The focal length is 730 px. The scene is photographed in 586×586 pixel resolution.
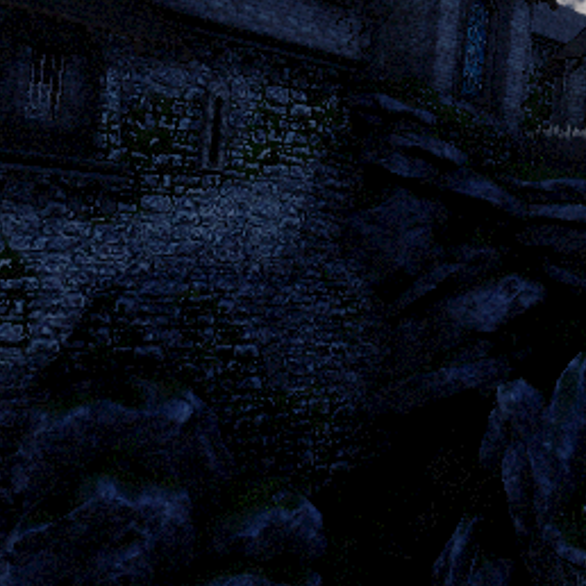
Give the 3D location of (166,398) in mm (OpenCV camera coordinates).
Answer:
(-3051, 2530, 19192)

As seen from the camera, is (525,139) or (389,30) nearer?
(389,30)

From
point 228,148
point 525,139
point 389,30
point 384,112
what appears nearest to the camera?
point 228,148

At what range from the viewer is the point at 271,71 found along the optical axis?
21.8 meters

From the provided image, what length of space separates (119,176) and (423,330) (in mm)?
11288

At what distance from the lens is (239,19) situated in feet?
67.9

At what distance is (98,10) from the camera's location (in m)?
18.2

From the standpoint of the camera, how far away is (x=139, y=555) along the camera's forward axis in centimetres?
1742

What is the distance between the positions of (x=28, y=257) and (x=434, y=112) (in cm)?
1379

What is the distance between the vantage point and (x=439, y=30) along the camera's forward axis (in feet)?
81.3

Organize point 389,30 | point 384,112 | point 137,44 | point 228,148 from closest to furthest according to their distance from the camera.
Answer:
point 137,44, point 228,148, point 384,112, point 389,30

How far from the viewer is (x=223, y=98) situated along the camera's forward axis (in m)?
21.1

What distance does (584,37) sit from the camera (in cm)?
3255

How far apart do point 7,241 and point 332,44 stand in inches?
440

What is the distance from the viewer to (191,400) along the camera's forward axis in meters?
19.8

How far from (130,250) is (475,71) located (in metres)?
14.9

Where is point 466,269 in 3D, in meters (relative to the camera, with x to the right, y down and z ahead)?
(6.01, -0.90, 24.34)

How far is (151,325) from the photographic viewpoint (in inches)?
820

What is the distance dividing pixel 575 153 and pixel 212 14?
15430mm

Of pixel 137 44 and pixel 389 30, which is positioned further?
pixel 389 30

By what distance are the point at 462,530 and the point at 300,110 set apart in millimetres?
13237

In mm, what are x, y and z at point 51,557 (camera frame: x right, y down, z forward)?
(-5167, 5663, 17402)
